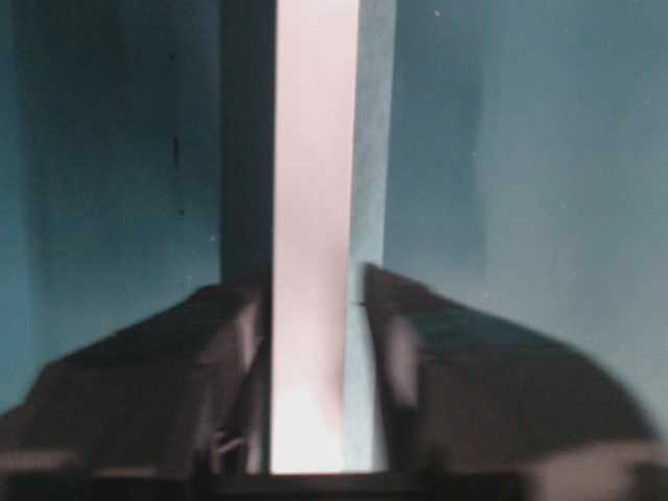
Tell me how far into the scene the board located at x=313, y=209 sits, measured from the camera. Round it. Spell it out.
thirteen centimetres

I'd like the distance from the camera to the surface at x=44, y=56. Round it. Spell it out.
sixteen centimetres

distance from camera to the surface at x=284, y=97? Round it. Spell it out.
thirteen centimetres

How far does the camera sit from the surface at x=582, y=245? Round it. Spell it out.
eighteen centimetres

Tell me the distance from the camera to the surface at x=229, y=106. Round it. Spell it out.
seventeen centimetres

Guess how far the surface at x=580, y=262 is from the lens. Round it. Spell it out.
eighteen centimetres

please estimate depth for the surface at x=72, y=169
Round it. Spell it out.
seventeen centimetres

